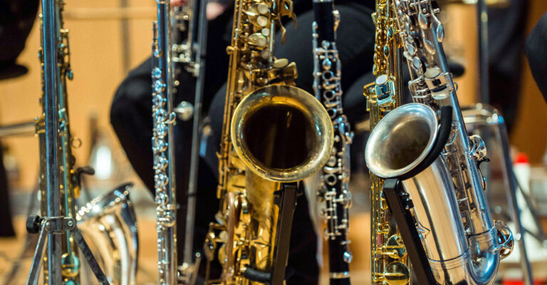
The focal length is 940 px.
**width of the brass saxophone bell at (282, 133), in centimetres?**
Close to 15.0cm.

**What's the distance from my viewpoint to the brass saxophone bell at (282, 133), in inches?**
Maybe 55.1in.

